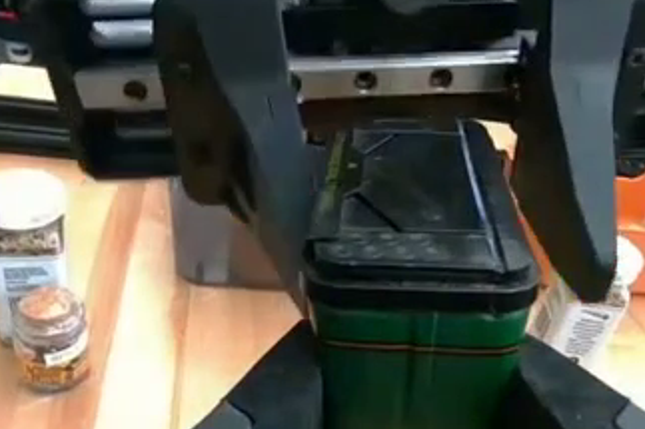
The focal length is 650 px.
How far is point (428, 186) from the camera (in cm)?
9.7
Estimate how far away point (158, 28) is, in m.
0.147
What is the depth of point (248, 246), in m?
0.467
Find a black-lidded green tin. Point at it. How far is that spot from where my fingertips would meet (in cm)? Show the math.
Where the fingertips would meet: pixel (409, 344), depth ≈ 10.9 cm
Black-lidded green tin: pixel (424, 274), depth ≈ 8.1 cm
Forward = object depth − fingertip depth = 8.1 − 10.9 = -2.8 cm
Right of the fingertips ≈ -0.1 cm
Down from the fingertips ≈ -1.4 cm
Total distance = √(forward² + right² + down²) = √((-2.8)² + (-0.1)² + (-1.4)²) = 3.1 cm
